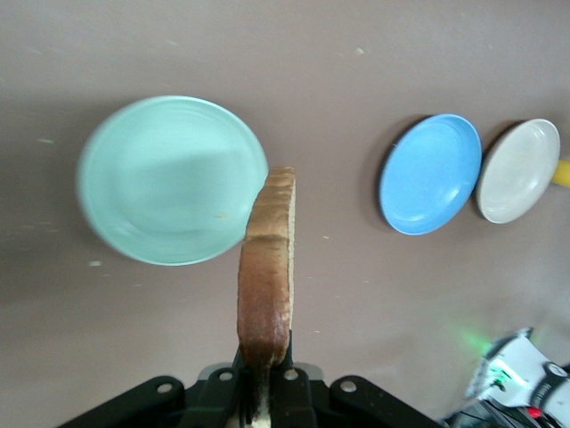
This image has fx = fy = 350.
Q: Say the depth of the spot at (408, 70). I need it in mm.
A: Roughly 461 millimeters from the viewpoint.
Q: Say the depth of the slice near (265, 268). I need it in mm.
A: Roughly 116 millimeters from the viewpoint.
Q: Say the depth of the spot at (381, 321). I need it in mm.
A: Roughly 641 millimeters from the viewpoint.
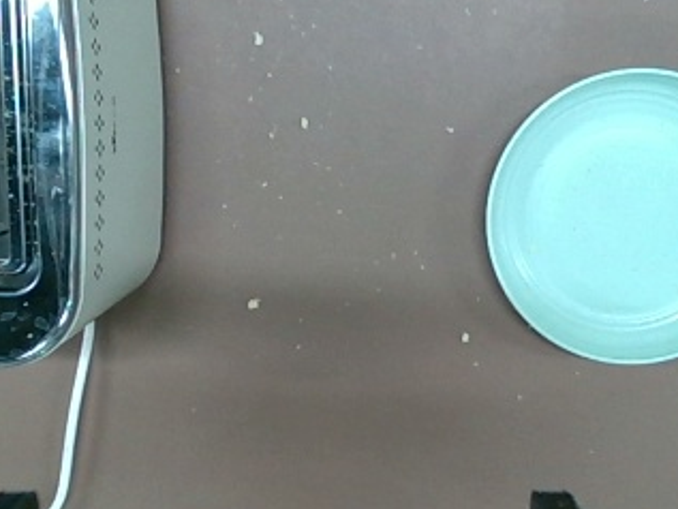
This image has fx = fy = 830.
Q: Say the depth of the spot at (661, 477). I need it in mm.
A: Roughly 600 millimeters from the viewpoint.
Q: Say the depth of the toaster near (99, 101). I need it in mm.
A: Roughly 424 millimeters from the viewpoint.
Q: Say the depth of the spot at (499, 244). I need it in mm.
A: Roughly 560 millimeters from the viewpoint.
